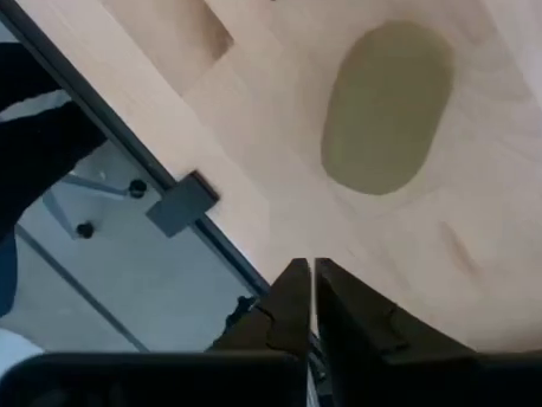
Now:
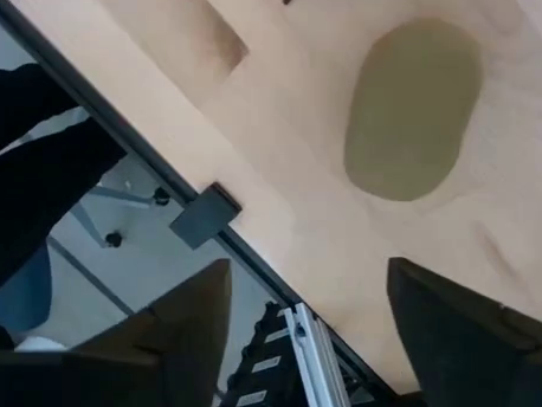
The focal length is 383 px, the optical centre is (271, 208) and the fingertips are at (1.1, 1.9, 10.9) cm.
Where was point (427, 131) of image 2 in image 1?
[400, 129]
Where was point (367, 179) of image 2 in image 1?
[342, 172]
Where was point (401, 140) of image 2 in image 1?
[376, 136]
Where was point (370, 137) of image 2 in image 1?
[347, 132]
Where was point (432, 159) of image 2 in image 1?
[403, 157]
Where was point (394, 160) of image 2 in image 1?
[368, 155]
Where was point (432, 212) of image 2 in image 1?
[402, 208]
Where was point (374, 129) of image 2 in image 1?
[350, 124]
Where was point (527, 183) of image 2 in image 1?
[490, 185]
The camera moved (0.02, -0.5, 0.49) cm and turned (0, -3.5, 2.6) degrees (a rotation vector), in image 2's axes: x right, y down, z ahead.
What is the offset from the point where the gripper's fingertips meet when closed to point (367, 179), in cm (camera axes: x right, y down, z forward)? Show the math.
Match in image 1: (342, 172)
Lens distortion: small
With the camera's turn undone = (342, 172) rotated by (0, 3.5, -2.6) degrees = (365, 168)
Shift in y = 168 - 179 = -11 px
Pixels from centre = 168 - 208 = -40 px
Depth = (focal length · move down - pixels from centre · move ahead) / shift = (383 · (-0.5) - (-40) · 0.49) / (-11) = (-191.5 - (-19.6)) / (-11) = -171.9 / (-11) = 15.6 cm
Right of the camera = (x - centre x) · depth / focal length = (367 - 271) · 15.6 / 383 = 3.9 cm
Down from the camera = (y - centre y) · depth / focal length = (179 - 208) · 15.6 / 383 = -1.2 cm
Offset = (right, down, depth) - fingertips = (3.9, -1.2, 15.6) - (1.1, 1.9, 10.9) = (2.8, -3.1, 4.7) cm
Would closing now pinch that exact spot? no
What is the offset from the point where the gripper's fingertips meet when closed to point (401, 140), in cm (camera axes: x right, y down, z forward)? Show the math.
Match in image 1: (376, 136)
Lens distortion: small
With the camera's turn undone = (376, 136) rotated by (0, 3.5, -2.6) degrees = (398, 129)
Shift in y = 129 - 140 = -11 px
Pixels from centre = 129 - 208 = -79 px
Depth = (focal length · move down - pixels from centre · move ahead) / shift = (383 · (-0.5) - (-79) · 0.49) / (-11) = (-191.5 - (-38.71)) / (-11) = -152.79 / (-11) = 13.9 cm
Right of the camera = (x - centre x) · depth / focal length = (401 - 271) · 13.9 / 383 = 4.7 cm
Down from the camera = (y - centre y) · depth / focal length = (140 - 208) · 13.9 / 383 = -2.5 cm
Offset = (right, down, depth) - fingertips = (4.7, -2.5, 13.9) - (1.1, 1.9, 10.9) = (3.6, -4.4, 3.0) cm
Would closing now pinch that exact spot? no
